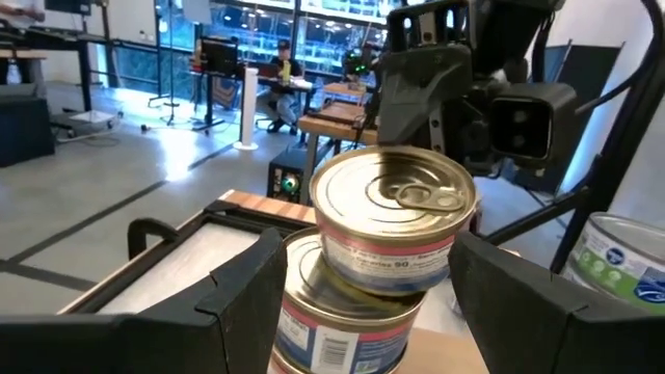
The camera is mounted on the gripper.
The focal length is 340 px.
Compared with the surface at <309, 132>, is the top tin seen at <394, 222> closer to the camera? Yes
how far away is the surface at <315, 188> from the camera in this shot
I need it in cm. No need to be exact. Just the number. 16
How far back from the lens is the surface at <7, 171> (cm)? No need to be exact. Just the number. 269
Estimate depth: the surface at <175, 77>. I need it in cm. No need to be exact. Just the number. 492
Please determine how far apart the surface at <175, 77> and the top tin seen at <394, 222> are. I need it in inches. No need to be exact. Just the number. 221
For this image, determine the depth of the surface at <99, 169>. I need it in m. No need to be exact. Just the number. 3.00
